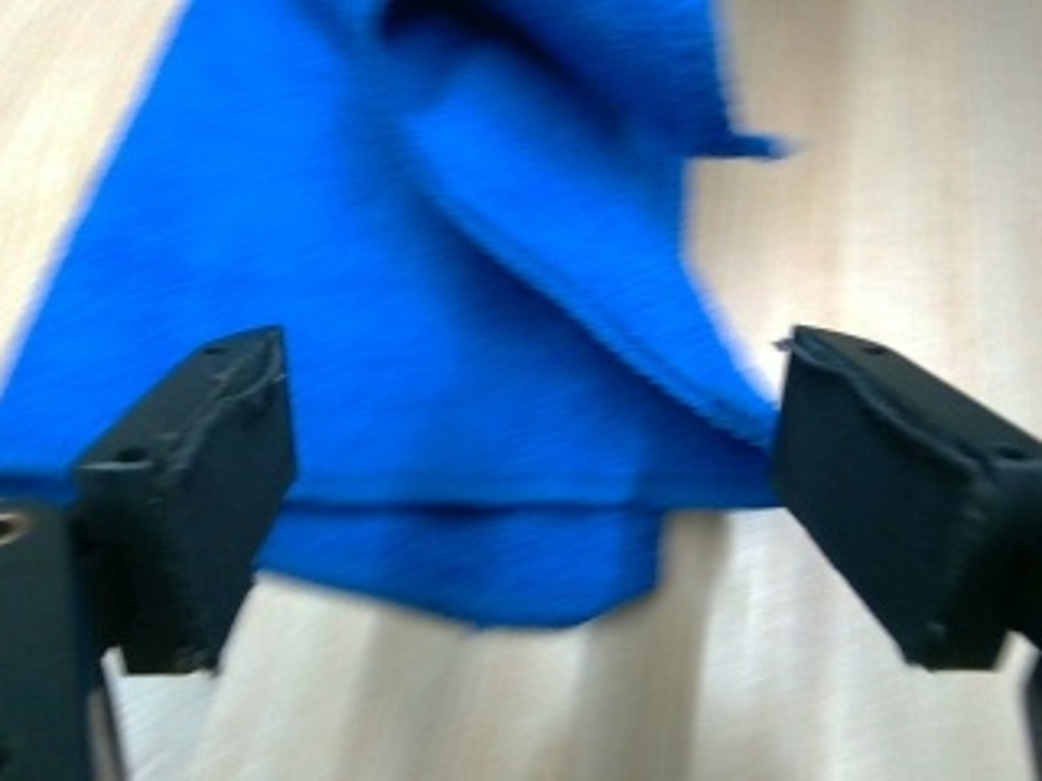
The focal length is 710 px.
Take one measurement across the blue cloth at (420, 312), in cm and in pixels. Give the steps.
True size ~ 13.6 cm
Edge pixels: (40, 312), (704, 312)
Apparent size = 704 - 40 = 664 px
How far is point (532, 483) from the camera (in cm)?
13.1
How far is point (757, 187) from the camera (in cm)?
16.7
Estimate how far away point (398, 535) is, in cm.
12.8
